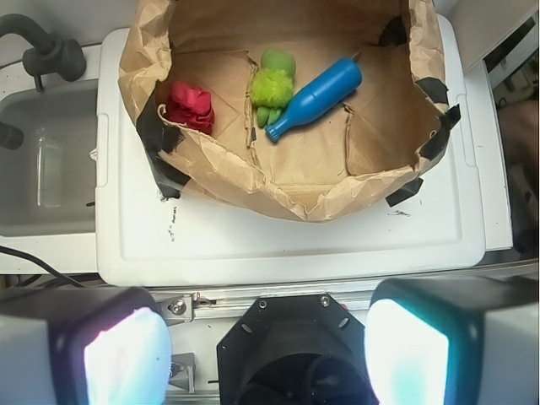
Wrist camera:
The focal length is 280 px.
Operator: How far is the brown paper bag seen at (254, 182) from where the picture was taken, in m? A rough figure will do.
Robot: 0.17 metres, roughly.
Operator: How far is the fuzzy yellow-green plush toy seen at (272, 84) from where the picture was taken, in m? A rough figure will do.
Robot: 0.27 metres, roughly.
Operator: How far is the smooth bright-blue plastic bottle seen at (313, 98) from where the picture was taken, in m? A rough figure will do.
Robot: 0.27 metres, roughly.
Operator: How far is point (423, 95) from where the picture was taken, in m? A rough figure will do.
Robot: 0.18 metres, roughly.
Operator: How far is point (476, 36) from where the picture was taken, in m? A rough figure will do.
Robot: 0.26 metres, roughly.
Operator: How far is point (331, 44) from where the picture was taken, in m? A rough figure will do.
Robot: 0.30 metres, roughly.
